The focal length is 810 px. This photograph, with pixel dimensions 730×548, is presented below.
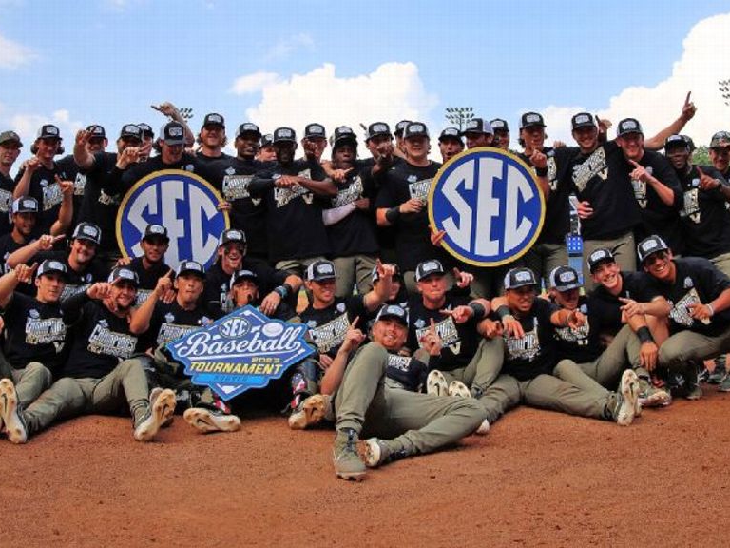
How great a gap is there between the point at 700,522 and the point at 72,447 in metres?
4.76

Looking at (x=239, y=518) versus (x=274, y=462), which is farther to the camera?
(x=274, y=462)

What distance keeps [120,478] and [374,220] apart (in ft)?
14.6

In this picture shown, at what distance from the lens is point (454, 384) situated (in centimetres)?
734

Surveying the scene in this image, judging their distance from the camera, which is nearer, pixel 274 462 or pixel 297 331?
pixel 274 462

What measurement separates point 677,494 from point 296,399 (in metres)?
3.57

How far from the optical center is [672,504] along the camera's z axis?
5.00m

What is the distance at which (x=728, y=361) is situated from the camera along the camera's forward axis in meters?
11.2

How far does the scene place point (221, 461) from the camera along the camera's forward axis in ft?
20.4

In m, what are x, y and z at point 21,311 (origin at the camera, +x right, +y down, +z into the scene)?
(-3.32, 0.36, 7.85)

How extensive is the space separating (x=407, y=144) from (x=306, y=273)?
1919 mm

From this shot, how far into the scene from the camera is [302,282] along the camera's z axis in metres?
8.98

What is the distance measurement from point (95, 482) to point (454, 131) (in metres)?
5.41

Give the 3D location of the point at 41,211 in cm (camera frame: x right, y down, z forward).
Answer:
(-378, -73, 949)

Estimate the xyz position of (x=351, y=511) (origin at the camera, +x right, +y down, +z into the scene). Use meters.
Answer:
(-0.09, 1.47, 5.02)

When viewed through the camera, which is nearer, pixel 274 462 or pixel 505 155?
pixel 274 462

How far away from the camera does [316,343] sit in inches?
311

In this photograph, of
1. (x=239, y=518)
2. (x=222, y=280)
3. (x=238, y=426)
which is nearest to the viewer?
(x=239, y=518)

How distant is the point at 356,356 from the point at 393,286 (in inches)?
71.3

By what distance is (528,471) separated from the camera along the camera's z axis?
229 inches

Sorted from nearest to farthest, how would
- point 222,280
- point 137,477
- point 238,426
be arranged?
point 137,477 < point 238,426 < point 222,280

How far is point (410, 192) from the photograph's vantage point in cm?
891

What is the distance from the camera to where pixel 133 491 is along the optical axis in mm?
5470
